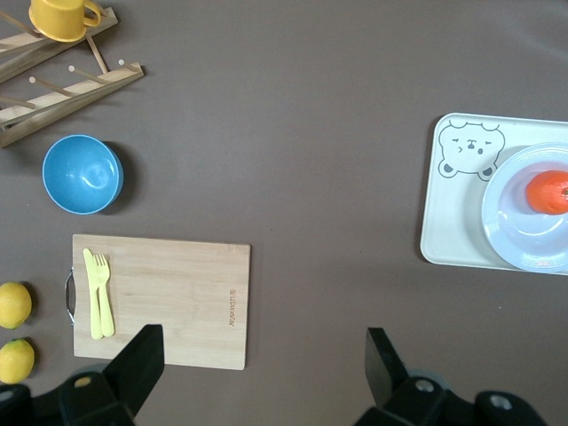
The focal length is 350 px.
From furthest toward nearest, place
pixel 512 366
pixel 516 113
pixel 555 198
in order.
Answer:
pixel 512 366 > pixel 516 113 > pixel 555 198

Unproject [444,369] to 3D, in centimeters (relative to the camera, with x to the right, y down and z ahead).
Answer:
(29.5, 28.7, 64.0)

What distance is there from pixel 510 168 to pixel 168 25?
0.653m

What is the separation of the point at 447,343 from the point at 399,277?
15.6 cm

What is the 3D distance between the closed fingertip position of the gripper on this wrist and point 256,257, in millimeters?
472

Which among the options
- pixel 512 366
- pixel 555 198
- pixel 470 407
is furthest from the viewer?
pixel 512 366

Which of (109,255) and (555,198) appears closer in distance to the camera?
(555,198)

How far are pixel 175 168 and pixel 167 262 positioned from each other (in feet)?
0.565

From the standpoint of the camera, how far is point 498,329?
62.9 cm

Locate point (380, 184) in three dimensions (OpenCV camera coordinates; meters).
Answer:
(0.167, -0.058, 0.614)

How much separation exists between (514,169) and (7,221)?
0.933 m

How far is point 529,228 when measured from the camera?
0.609 meters

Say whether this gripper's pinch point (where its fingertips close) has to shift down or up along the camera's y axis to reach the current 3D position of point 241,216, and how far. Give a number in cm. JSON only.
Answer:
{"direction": "up", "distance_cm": 6.3}

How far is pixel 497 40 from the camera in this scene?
584 mm

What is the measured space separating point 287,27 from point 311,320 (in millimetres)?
526

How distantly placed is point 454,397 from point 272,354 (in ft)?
1.917

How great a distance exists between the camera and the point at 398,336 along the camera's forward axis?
2.092 feet

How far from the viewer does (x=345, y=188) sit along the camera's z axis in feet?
2.024

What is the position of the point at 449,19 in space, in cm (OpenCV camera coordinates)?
(27.9, -33.8, 58.3)

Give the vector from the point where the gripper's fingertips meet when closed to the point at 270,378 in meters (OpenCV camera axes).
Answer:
(-0.021, 0.247, 0.491)

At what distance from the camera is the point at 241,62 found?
0.602 m

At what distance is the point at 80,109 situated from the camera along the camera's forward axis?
2.035ft

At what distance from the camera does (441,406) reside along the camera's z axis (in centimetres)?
9.7

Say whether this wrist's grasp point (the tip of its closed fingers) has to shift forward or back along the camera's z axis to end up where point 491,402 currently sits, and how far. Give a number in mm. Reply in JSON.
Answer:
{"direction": "back", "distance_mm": 68}

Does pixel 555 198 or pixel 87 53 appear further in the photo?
pixel 87 53

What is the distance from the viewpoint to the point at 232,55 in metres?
0.601

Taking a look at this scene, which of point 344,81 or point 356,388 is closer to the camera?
point 344,81
